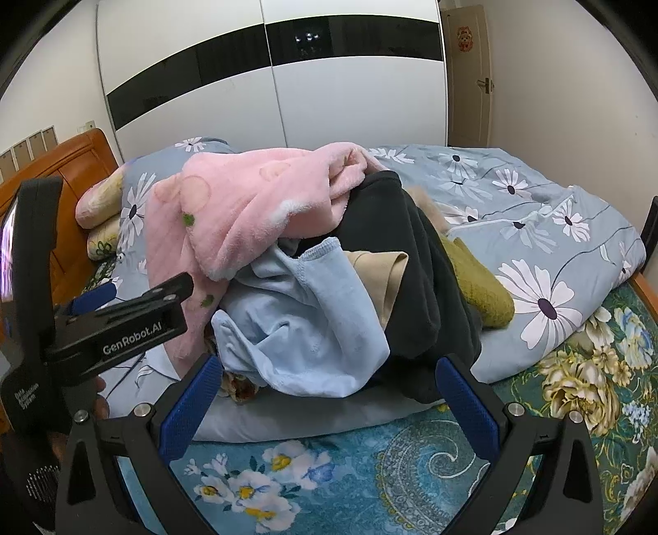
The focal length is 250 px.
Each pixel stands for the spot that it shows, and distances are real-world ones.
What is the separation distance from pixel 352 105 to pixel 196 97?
82.4 centimetres

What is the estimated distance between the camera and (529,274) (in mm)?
368

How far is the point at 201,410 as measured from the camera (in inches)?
3.40

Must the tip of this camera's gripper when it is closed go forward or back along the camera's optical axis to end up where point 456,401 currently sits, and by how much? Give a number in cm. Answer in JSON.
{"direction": "back", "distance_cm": 4.1}

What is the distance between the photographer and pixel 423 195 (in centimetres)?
50.0

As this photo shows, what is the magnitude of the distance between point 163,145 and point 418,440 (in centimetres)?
162.0

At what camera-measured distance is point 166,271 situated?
208 millimetres

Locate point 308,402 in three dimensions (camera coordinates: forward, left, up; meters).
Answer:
(0.309, 0.025, -0.160)

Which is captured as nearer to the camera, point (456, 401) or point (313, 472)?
point (456, 401)

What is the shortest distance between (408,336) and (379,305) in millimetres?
39

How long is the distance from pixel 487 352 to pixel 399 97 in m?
1.336

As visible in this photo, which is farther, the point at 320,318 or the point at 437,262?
the point at 437,262

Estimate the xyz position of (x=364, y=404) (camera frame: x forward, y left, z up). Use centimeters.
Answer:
(29.9, -4.8, -15.9)

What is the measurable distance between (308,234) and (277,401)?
0.231 meters

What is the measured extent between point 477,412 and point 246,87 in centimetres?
141.5

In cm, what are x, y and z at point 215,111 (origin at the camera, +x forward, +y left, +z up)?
(98.9, 57.9, 88.5)

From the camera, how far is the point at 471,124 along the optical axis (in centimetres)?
189.9

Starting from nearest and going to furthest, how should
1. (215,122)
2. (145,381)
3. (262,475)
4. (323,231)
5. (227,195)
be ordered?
(227,195)
(323,231)
(262,475)
(145,381)
(215,122)

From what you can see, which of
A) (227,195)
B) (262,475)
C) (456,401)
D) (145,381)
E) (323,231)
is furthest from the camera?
(145,381)

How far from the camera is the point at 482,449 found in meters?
0.062

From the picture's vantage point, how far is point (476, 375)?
11.46 inches

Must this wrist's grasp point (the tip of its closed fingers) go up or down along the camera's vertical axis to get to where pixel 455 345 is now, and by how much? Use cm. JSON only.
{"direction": "down", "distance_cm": 2.7}

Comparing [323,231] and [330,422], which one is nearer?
[323,231]

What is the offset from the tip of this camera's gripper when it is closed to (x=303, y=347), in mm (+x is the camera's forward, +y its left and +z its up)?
(81, 22, -19)

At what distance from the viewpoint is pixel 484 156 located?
781mm

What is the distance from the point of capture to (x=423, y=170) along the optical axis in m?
0.786

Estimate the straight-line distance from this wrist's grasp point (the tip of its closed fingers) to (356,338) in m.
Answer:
0.065
